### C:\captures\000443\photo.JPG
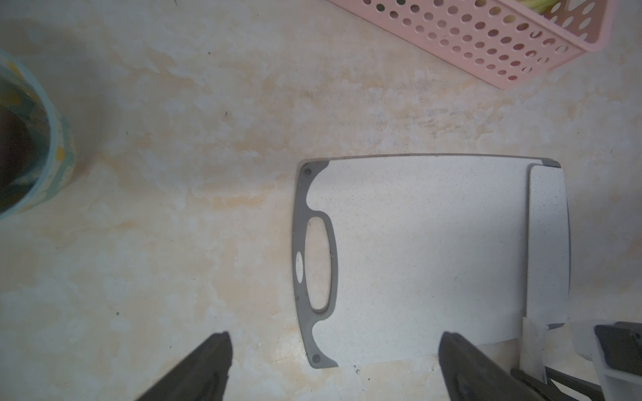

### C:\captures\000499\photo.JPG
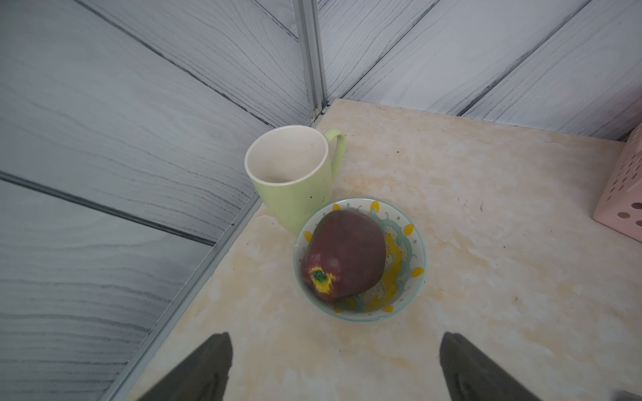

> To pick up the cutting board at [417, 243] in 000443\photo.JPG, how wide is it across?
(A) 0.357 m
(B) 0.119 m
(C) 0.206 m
C
